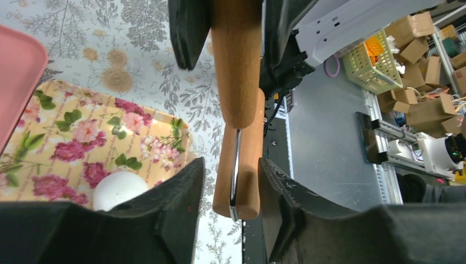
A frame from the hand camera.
1. Measured horizontally, which side edge of the photo is a shorter distance from the floral tray @ (86,135): right or left?
A: right
B: left
B
2. Which border of the frame, left or right, lies nearest the floral tray @ (86,135)?
A: left
B: right
A
